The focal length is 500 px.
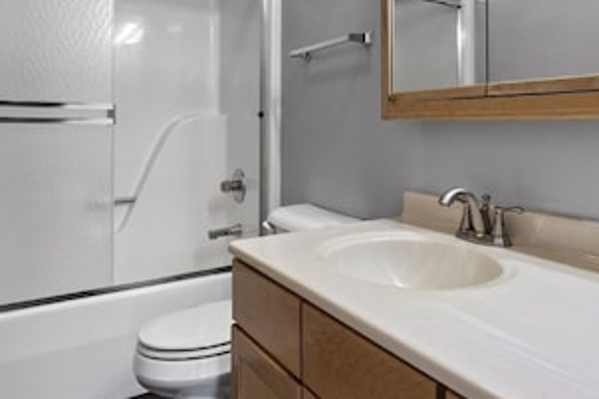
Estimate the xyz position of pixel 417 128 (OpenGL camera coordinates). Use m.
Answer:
(0.36, 0.22, -1.47)

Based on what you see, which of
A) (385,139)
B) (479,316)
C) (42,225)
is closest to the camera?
(479,316)

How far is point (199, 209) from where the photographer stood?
8.89 feet

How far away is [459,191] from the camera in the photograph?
114cm

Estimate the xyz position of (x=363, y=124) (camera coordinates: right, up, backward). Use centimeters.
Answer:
(23, 27, -171)

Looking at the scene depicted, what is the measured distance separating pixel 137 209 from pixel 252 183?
0.64m

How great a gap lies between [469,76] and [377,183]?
553 millimetres

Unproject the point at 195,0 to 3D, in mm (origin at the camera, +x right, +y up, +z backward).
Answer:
(-537, 1090, -2778)

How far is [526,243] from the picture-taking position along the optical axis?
109 centimetres

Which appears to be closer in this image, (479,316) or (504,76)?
(479,316)

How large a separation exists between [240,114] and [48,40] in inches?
32.5

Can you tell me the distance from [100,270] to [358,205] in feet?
3.70

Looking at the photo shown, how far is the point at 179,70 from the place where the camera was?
281 centimetres

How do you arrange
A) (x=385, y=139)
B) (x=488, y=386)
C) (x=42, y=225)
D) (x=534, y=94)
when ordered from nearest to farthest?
(x=488, y=386)
(x=534, y=94)
(x=385, y=139)
(x=42, y=225)

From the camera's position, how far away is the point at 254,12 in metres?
2.40

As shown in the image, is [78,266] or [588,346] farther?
[78,266]

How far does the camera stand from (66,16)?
215 centimetres

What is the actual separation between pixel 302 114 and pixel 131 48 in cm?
110

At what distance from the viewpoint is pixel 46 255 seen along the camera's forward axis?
223 cm

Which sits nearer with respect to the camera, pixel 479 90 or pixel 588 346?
pixel 588 346

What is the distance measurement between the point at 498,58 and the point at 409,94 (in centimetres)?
31

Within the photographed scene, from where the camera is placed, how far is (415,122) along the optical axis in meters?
1.47

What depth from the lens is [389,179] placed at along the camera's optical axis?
161 centimetres
